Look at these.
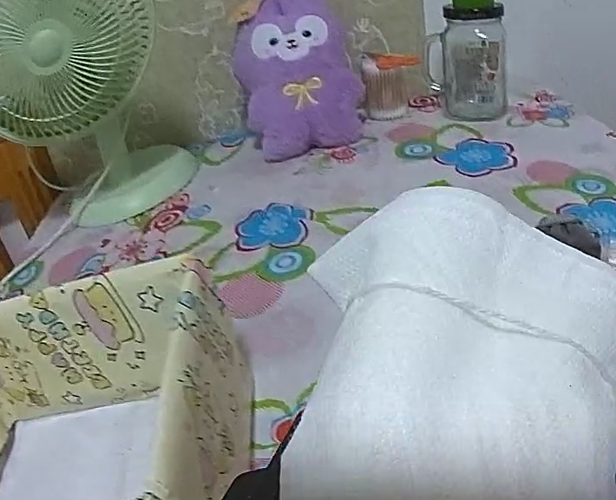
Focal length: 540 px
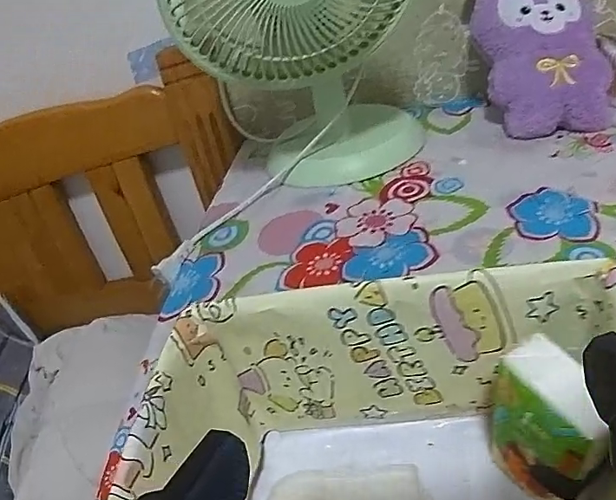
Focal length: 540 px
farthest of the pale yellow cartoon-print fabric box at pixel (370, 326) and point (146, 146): Point (146, 146)
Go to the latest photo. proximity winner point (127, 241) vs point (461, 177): Point (461, 177)
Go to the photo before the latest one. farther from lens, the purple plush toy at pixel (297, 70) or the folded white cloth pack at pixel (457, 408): The purple plush toy
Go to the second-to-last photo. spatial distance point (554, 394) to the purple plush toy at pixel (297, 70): 22 in
